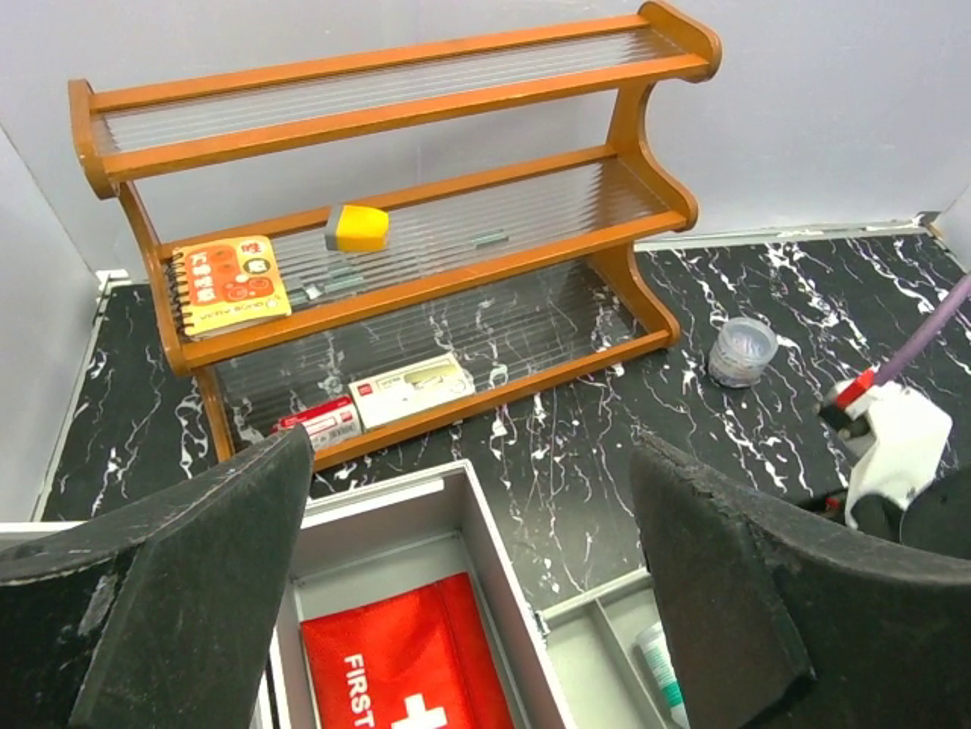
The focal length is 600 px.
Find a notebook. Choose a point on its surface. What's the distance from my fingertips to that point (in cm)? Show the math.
Where the fingertips would meet: pixel (467, 444), depth: about 14.9 cm
Notebook: pixel (231, 289), depth: about 47.4 cm
Ahead = object depth - fingertip depth = 47.4 - 14.9 = 32.5 cm
Right of the fingertips: about -19.2 cm
Down from the fingertips: about -8.2 cm
Distance = sqrt(ahead^2 + right^2 + down^2) = sqrt(32.5^2 + (-19.2)^2 + (-8.2)^2) = 38.6 cm
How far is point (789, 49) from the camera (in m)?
0.651
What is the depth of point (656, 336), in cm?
65.3
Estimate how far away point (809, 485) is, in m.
0.578
